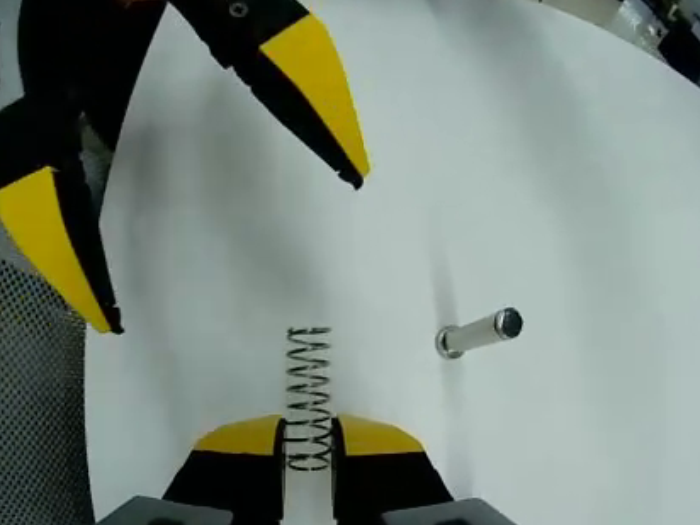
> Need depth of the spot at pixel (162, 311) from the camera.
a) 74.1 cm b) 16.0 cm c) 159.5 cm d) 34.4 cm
b)
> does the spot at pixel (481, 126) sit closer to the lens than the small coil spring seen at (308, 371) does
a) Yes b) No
b)
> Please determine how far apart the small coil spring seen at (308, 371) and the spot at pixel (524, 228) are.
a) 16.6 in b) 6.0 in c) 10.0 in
b)
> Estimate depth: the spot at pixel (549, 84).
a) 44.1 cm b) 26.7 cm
b)
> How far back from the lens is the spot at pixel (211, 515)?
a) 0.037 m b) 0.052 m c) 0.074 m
b)
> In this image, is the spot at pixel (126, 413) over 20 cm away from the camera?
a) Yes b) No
b)
